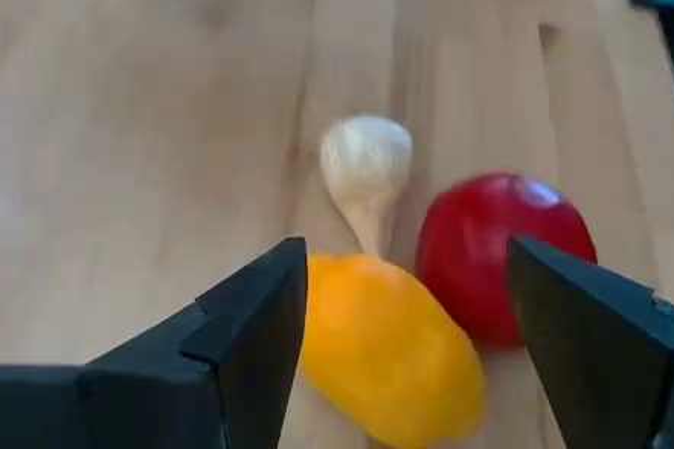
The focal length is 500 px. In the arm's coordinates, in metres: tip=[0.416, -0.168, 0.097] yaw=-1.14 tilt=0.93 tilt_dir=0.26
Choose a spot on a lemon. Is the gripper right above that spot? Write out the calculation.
Lemon: pixel (392, 348)
Going straight down, the gripper lands at: (351, 331)
Error right in the picture: about 0.012 m
Error up in the picture: about -0.005 m
Picture right, in the arm's axes = (cos(yaw), sin(yaw)) = (cos(-1.14), sin(-1.14)) = (0.418, -0.909)
Picture up, in the arm's axes = (-sin(yaw), cos(yaw)) = (0.909, 0.418)
Move = error right * picture right + error up * picture up = 0.012 * (0.418, -0.909) + (-0.005) * (0.909, 0.418) = (0.000, -0.013) m
Goal = tip + move = (0.416, -0.168) + (0.000, -0.013) = (0.416, -0.181) m
Distance to move = sqrt(0.000^2 + (-0.013)^2) = 0.013 m
Lined up (within 0.02 m)? 0.013 < 0.02, so yes
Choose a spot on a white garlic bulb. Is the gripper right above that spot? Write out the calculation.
White garlic bulb: pixel (368, 164)
Going straight down, the gripper lands at: (351, 331)
Error right in the picture: about 0.008 m
Error up in the picture: about 0.070 m
Picture right, in the arm's axes = (cos(yaw), sin(yaw)) = (cos(-1.14), sin(-1.14)) = (0.418, -0.909)
Picture up, in the arm's axes = (-sin(yaw), cos(yaw)) = (0.909, 0.418)
Move = error right * picture right + error up * picture up = 0.008 * (0.418, -0.909) + 0.070 * (0.909, 0.418) = (0.067, 0.022) m
Goal = tip + move = (0.416, -0.168) + (0.067, 0.022) = (0.483, -0.146) m
Distance to move = sqrt(0.067^2 + 0.022^2) = 0.071 m
Lined up (within 0.02 m)? 0.071 >= 0.02, so no
